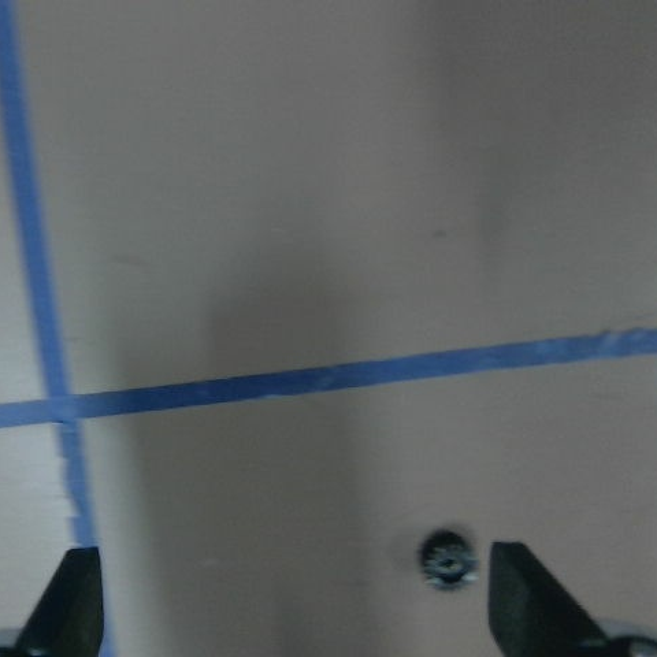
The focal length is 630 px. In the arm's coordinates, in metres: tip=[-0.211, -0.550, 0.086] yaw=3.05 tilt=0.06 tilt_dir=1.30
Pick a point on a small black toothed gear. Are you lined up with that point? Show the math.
Small black toothed gear: pixel (449, 561)
Where the gripper would land: (277, 434)
Gap right in the picture: about 0.071 m
Gap up in the picture: about -0.058 m
Picture right, in the arm's axes = (cos(yaw), sin(yaw)) = (cos(3.05), sin(3.05)) = (-0.996, 0.091)
Picture up, in the arm's axes = (-sin(yaw), cos(yaw)) = (-0.091, -0.996)
Move = gap right * picture right + gap up * picture up = 0.071 * (-0.996, 0.091) + (-0.058) * (-0.091, -0.996) = (-0.065, 0.064) m
Target = tip + move = (-0.211, -0.550) + (-0.065, 0.064) = (-0.276, -0.486) m
Length of the move = sqrt((-0.065)^2 + 0.064^2) = 0.091 m
Lined up (within 0.02 m)? 0.091 >= 0.02, so no
